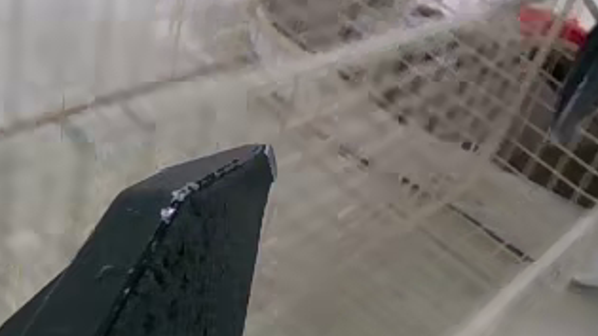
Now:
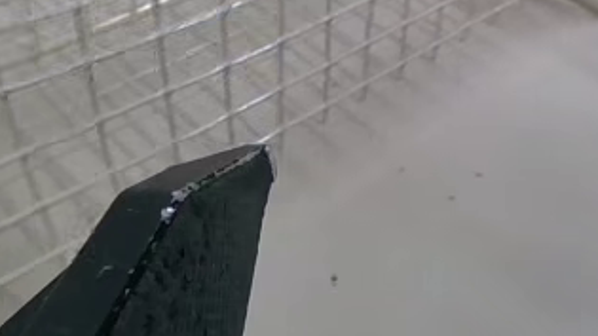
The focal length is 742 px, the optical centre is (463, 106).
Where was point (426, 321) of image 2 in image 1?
out of view
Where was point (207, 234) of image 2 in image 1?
on the gripper
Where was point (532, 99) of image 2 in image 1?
out of view
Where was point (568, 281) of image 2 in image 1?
out of view
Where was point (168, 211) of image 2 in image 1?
on the gripper
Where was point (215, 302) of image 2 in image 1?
on the gripper
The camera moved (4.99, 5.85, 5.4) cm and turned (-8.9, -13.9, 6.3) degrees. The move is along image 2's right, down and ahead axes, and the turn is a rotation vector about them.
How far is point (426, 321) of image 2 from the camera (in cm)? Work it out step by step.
In image 1: out of view, so can't triangulate
Depth ≈ 15.9 cm
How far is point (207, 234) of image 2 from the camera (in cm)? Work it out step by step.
In image 1: it moves with the camera, so can't triangulate
Depth ≈ 7.8 cm
